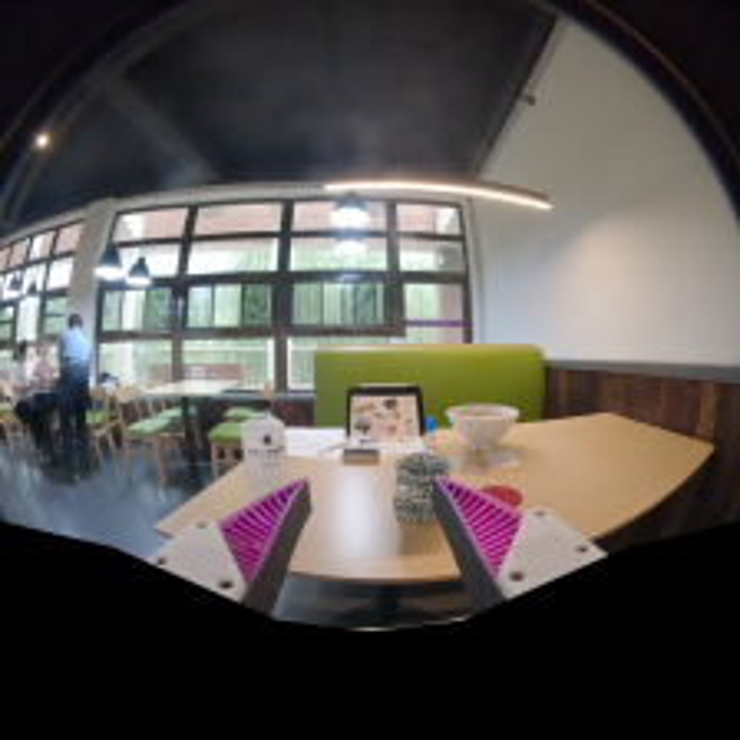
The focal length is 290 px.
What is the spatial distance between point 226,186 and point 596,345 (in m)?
4.072

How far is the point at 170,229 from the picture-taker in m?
2.763

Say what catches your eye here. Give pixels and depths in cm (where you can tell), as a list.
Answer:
- white bowl-like vessel (483, 427): 67.6 cm
- light wooden table (365, 530): 38.0 cm
- person (67, 371)

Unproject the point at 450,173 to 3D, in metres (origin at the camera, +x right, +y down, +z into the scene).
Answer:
(0.937, -2.310, 2.748)

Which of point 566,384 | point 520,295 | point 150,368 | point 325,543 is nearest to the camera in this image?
point 325,543

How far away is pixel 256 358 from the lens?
3.131 metres

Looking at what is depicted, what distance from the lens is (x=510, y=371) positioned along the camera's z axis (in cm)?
150.7

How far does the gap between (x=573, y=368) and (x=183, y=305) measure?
3829 millimetres

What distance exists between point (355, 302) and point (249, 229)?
1.646 metres

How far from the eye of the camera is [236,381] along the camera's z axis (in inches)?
121.16

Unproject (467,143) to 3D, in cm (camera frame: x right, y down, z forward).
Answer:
(98.7, -232.0, 215.5)

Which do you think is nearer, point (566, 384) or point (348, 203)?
point (566, 384)

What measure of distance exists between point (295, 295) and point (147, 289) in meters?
2.078

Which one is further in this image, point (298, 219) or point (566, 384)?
point (298, 219)

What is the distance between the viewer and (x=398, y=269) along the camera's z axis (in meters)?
3.246

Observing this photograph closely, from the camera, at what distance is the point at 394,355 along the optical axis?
4.959 ft

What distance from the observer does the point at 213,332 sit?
3.025 m

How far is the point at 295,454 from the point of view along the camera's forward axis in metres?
0.715
